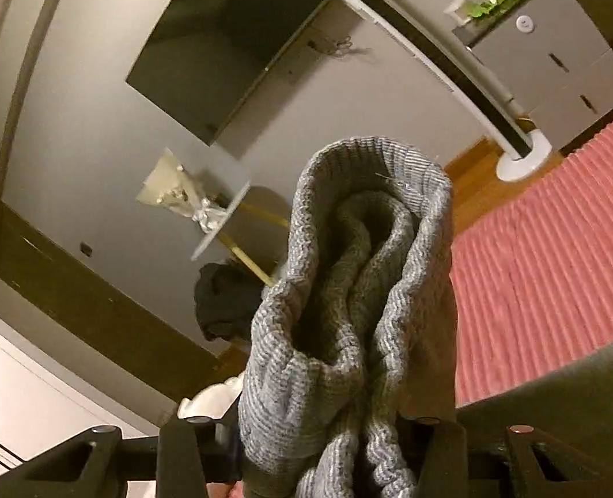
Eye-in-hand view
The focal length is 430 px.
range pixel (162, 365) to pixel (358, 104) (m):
2.30
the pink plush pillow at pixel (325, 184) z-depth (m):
No pink plush pillow visible.
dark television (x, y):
(226, 30)
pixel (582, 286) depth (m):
0.39
